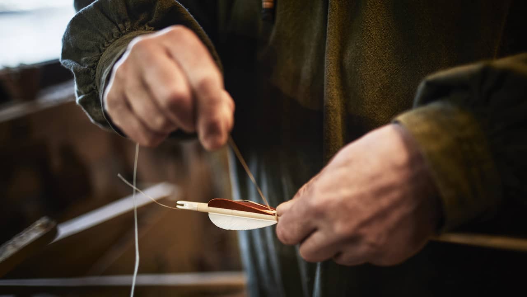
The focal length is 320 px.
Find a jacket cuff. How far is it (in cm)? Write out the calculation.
Position in the image: (455, 160)
Opposite edges: (430, 104), (479, 215)
Apparent size = √((479 − 430)² + (215 − 104)²) = 121 px
True size ≈ 9.5 cm
Distance = focal length × true size ÷ apparent size = 320 × 9.5 ÷ 121 = 25.1 cm
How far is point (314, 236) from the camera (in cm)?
29.9
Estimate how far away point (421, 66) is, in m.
0.372
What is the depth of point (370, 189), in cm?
26.7
